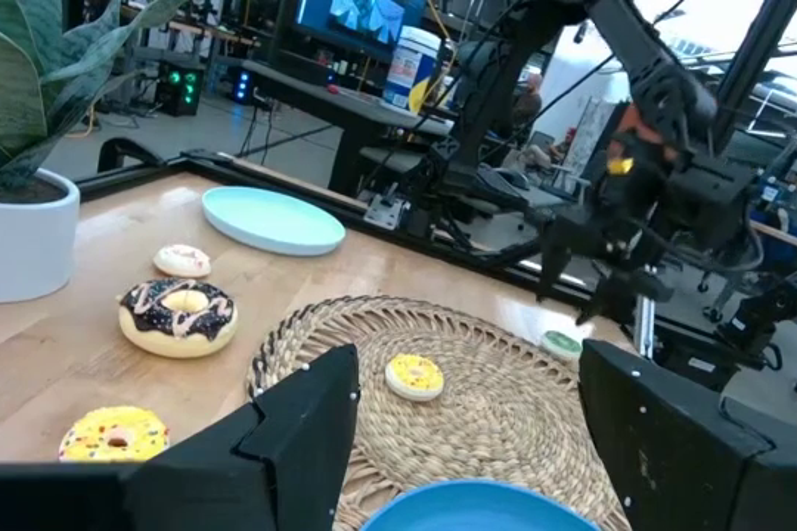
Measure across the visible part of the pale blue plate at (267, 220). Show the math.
True size ≈ 17.5 cm
Opposite edges: (202, 204), (341, 239)
Size in pixels = √((341 - 202)² + (239 - 204)²) = 143 px
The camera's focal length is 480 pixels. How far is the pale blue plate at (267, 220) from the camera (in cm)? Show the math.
Distance from the camera = focal length · true size / size in pixels = 480 · 17.5 / 143 = 58.7 cm
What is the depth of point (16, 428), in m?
0.259
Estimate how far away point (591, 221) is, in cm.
48.3
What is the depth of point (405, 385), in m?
0.388
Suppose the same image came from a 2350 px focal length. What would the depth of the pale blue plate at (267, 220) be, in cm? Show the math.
Distance from the camera = focal length · true size / size in pixels = 2350 · 17.5 / 143 = 287.6 cm
